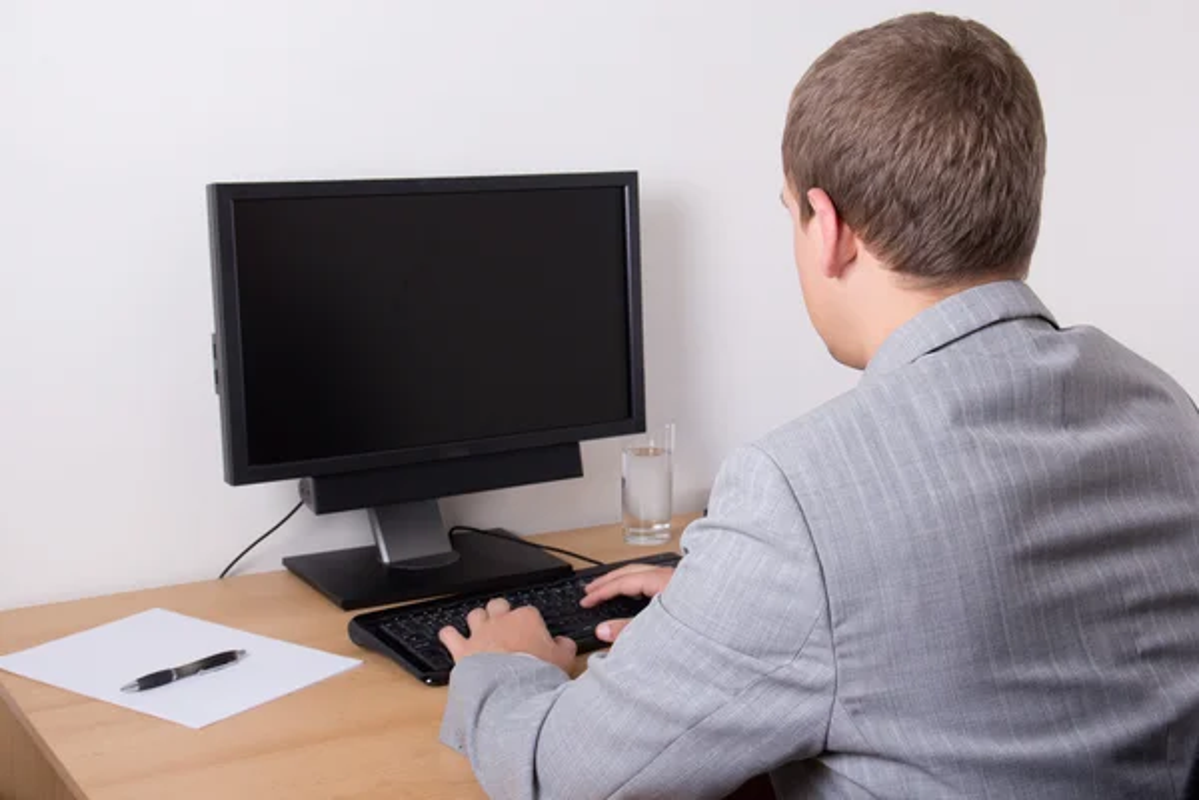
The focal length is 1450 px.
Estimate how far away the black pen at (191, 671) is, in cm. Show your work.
Edges: (122, 690), (245, 653)
Physical size across the line of sight ≈ 13.3 cm
Size in the image = √((245 − 122)² + (690 − 653)²) = 128 px
Depth = focal length × physical size / size in the image = 1450 × 13.3 / 128 = 150.7 cm
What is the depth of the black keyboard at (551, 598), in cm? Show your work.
Edges: (347, 629), (678, 560)
Physical size across the line of sight ≈ 37.2 cm
Size in the image = √((678 − 347)² + (629 − 560)²) = 338 px
Depth = focal length × physical size / size in the image = 1450 × 37.2 / 338 = 159.6 cm
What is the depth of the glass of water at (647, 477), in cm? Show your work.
Edges: (662, 425), (659, 545)
Physical size across the line of sight ≈ 16.6 cm
Size in the image = √((662 − 659)² + (545 − 425)²) = 120 px
Depth = focal length × physical size / size in the image = 1450 × 16.6 / 120 = 200.6 cm
